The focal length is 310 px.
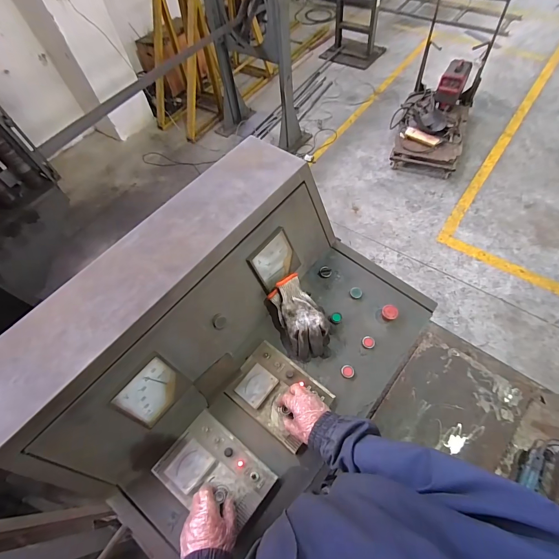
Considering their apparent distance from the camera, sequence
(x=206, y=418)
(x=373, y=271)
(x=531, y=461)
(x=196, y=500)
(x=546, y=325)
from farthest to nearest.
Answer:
(x=546, y=325), (x=531, y=461), (x=373, y=271), (x=206, y=418), (x=196, y=500)

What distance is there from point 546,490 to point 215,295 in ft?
4.712

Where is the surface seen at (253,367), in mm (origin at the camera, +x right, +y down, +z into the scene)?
(-59, 198, 688)

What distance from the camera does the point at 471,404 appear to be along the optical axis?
1349mm

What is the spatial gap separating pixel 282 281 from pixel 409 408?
1013mm

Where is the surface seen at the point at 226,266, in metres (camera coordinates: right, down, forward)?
(-0.109, -0.026, 0.648)

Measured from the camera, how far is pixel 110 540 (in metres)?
1.128

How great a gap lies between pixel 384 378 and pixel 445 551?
1.717 ft

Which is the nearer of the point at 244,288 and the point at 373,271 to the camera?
the point at 244,288

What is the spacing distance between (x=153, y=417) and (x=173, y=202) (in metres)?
0.443

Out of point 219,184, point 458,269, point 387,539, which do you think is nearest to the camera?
point 387,539

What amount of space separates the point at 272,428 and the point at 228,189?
20.89 inches

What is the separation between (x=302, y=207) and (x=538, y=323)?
87.72 inches

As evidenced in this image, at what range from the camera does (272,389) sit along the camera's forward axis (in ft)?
2.200

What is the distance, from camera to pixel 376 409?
134.6 centimetres

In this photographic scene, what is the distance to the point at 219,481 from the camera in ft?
1.884

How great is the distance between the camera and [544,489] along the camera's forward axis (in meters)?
1.100

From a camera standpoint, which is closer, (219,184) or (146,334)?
(146,334)

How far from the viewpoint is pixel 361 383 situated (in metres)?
0.717

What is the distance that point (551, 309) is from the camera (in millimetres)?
2120

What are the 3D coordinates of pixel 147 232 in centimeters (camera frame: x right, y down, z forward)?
(-26.7, -9.4, 64.1)

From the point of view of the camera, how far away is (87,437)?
1.689 feet

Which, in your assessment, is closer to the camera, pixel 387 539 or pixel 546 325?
pixel 387 539
